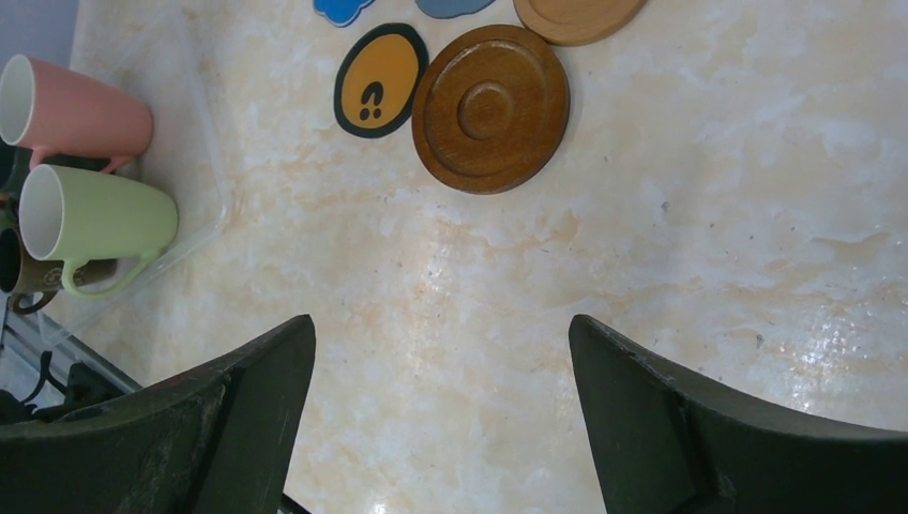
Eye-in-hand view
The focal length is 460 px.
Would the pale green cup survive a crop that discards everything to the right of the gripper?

Yes

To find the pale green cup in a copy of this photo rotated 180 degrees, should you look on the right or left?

Right

